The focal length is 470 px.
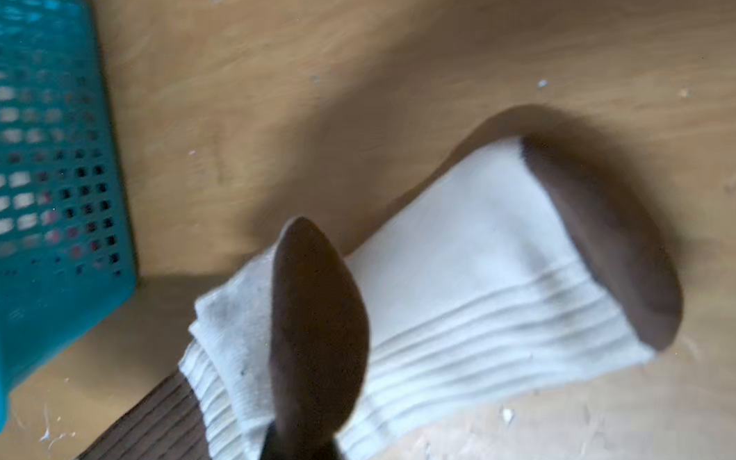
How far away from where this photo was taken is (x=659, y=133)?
0.157 metres

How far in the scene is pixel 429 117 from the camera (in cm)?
18.6

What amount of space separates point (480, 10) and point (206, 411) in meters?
0.183

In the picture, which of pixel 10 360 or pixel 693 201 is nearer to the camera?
pixel 693 201

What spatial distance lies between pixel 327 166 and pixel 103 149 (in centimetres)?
16.2

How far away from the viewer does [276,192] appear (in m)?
0.227

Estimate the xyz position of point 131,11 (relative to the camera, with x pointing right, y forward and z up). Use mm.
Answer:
(-144, 252, 124)

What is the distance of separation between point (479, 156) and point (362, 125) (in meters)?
0.050

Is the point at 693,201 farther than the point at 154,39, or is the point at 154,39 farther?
the point at 154,39

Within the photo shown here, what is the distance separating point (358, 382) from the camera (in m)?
0.093

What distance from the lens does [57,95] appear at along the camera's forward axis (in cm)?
23.9

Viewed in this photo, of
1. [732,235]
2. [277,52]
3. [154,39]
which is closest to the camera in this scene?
[732,235]

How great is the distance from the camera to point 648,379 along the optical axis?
17.4 cm

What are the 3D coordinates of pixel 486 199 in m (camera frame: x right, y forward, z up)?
(0.040, 0.177, 0.011)

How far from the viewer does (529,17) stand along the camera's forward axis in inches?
6.46

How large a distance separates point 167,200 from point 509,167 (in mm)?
196

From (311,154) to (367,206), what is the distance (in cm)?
3.5

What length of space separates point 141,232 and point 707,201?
0.277 m

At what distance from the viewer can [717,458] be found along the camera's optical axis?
6.71 inches

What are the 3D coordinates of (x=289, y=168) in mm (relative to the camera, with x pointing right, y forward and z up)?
(-39, 221, 28)

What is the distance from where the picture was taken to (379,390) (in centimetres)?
21.9

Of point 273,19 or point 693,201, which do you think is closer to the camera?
point 693,201

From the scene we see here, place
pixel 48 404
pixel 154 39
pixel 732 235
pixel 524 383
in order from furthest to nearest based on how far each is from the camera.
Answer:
1. pixel 48 404
2. pixel 154 39
3. pixel 524 383
4. pixel 732 235
